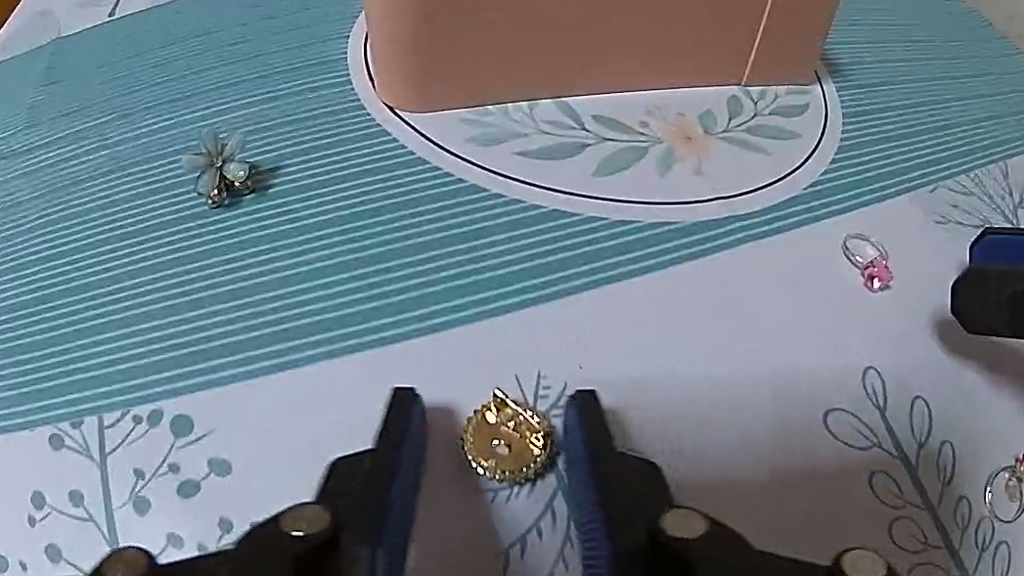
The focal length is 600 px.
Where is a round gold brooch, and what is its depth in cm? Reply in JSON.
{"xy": [507, 440], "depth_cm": 12.3}
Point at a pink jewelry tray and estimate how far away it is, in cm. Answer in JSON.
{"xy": [447, 47], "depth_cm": 17.8}
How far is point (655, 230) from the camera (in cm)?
16.7
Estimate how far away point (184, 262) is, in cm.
15.7
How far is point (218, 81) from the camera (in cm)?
21.1
